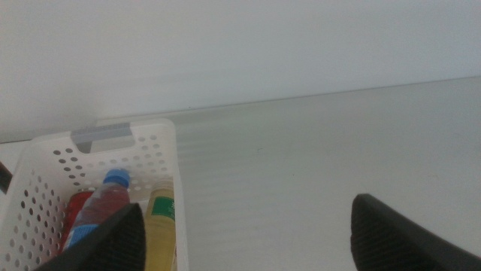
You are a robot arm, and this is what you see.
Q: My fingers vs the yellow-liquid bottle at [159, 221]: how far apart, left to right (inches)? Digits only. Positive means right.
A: -4.1
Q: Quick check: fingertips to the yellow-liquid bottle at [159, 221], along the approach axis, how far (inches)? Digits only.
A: 10.1
